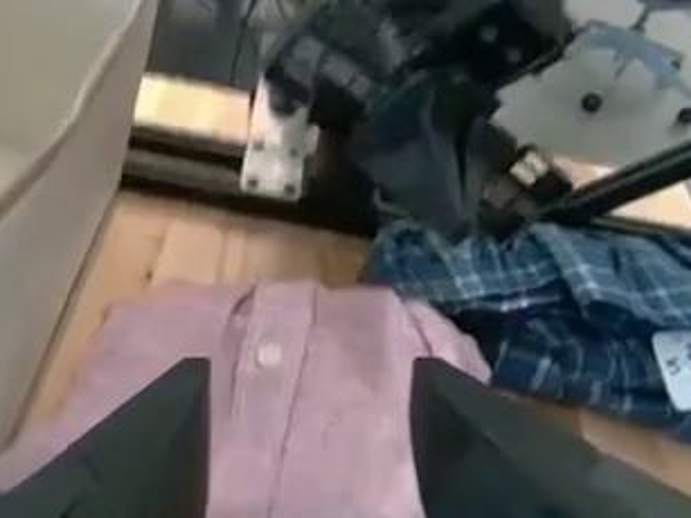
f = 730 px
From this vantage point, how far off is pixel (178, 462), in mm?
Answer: Its depth is about 74mm.
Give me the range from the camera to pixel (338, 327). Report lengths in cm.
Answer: That's 40.2cm.
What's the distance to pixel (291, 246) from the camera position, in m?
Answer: About 0.586m.
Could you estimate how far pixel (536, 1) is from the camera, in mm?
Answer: It's about 365mm away.
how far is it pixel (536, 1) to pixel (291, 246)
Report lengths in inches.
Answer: Roughly 11.1in.
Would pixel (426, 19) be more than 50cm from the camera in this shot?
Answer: no
